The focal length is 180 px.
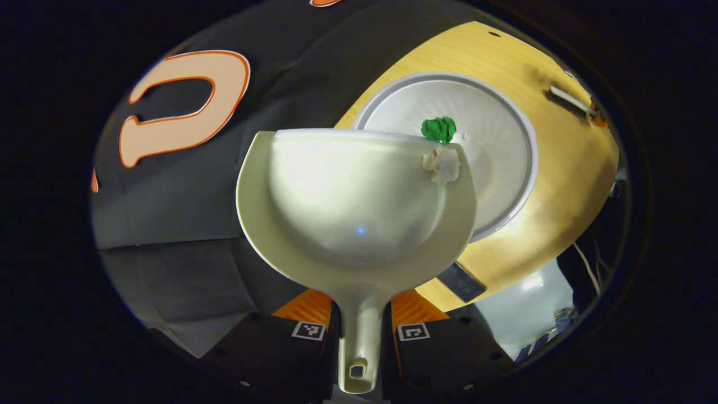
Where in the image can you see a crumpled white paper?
(443, 165)

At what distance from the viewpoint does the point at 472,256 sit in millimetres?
279

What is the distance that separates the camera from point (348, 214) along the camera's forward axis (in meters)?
0.156

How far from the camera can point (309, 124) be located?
39.8 cm

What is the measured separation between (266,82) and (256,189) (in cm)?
28.8

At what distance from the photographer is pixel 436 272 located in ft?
0.370

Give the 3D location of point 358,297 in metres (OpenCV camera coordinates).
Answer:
(0.000, 0.068, 0.102)

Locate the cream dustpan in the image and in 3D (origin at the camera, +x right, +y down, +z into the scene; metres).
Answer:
[348,224], at (-0.009, 0.019, 0.155)

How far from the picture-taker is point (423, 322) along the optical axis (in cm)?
6.6

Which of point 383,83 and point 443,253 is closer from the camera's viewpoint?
point 443,253

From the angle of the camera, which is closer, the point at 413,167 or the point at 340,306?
the point at 340,306

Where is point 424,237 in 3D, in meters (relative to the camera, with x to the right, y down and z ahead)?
(0.059, 0.033, 0.151)

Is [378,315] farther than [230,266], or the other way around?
[230,266]

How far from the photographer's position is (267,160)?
0.155 m

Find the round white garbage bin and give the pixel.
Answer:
(505, 163)

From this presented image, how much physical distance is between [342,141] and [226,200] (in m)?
0.495

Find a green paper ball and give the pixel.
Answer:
(439,129)

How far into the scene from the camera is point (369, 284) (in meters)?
0.115

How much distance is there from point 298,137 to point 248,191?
0.074m

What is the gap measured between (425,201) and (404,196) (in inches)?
0.81

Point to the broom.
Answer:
[566, 100]

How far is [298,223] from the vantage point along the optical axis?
6.01 inches
